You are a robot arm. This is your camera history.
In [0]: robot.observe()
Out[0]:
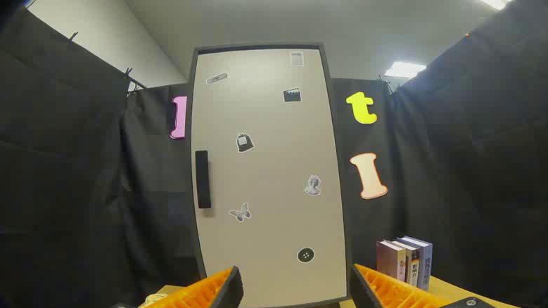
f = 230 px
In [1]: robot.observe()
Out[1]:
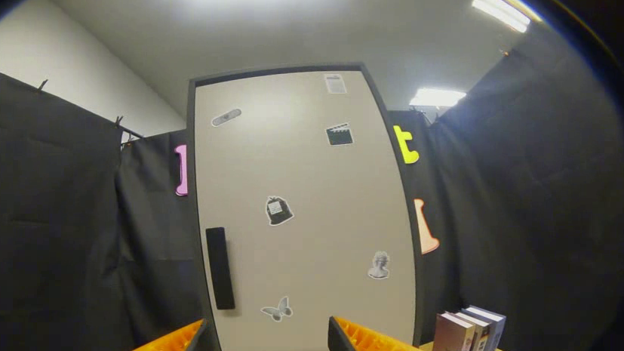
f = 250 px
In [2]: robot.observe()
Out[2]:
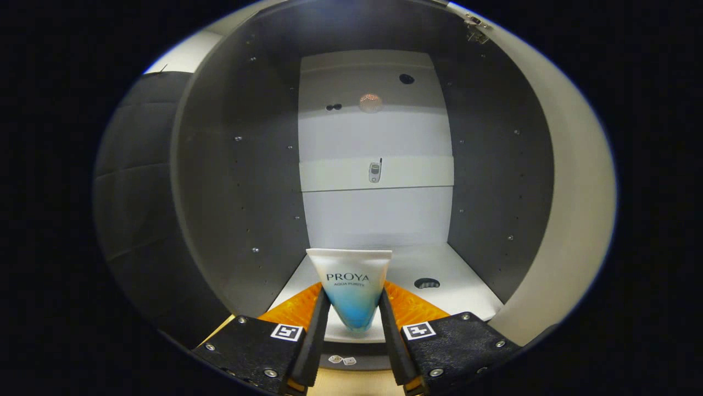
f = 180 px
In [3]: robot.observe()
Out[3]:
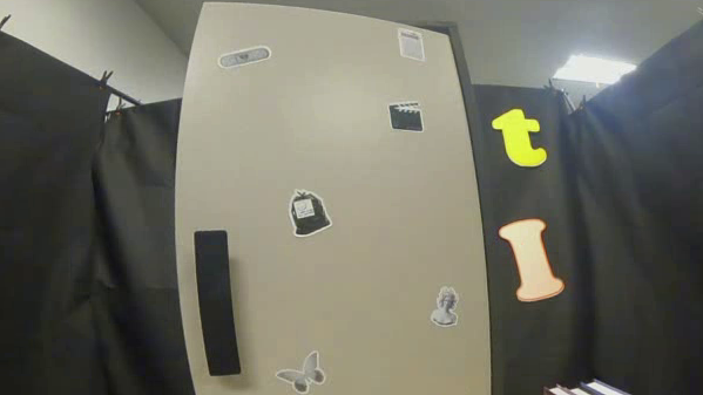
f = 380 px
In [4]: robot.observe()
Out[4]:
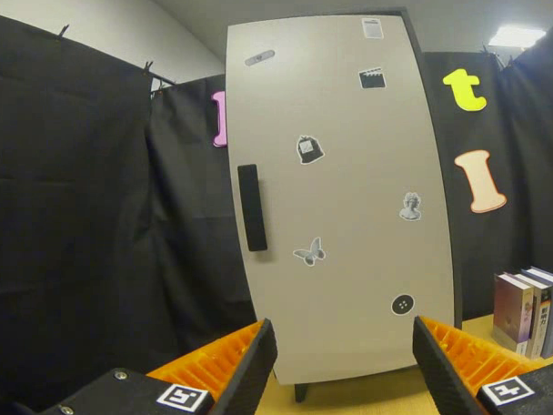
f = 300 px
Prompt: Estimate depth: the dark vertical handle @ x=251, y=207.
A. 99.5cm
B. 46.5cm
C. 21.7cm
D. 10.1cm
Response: B

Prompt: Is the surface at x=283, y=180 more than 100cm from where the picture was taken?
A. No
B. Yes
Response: A

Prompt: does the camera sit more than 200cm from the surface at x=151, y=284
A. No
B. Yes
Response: A

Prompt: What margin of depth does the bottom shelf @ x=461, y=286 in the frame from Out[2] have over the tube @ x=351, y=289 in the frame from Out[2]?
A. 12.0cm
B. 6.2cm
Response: A

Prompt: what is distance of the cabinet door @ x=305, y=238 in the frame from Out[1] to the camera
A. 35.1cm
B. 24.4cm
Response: A

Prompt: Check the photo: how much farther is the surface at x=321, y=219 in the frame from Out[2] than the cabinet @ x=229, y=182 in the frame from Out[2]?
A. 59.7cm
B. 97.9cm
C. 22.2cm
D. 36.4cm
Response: C

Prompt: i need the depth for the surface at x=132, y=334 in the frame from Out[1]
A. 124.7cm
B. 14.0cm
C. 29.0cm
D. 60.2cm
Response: D

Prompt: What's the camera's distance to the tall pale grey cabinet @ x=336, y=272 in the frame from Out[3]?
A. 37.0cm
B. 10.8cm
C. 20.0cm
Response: A

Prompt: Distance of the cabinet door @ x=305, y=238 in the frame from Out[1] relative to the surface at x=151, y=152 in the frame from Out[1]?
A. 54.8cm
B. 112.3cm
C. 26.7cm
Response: B

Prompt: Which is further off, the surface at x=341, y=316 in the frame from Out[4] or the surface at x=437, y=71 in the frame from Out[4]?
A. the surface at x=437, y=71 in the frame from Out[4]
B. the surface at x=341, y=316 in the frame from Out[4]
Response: A

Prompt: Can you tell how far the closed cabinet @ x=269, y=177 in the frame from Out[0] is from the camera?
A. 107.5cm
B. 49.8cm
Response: B

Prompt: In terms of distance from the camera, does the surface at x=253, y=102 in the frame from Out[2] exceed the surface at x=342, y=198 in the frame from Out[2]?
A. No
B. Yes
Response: A

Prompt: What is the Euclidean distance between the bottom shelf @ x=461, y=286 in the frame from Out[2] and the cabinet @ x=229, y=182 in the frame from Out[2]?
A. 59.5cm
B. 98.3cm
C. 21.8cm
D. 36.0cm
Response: D

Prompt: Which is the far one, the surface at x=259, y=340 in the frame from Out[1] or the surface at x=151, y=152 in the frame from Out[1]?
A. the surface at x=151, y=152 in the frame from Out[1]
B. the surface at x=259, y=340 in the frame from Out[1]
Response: A

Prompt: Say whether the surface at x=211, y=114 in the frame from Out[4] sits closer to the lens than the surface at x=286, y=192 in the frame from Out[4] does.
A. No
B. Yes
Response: A

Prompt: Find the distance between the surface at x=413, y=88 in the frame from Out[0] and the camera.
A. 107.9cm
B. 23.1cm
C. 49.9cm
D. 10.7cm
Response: A

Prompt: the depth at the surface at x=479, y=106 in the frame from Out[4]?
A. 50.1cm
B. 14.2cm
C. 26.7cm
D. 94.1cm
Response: D

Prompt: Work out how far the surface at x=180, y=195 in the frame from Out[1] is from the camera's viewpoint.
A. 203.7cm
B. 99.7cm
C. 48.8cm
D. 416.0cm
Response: B

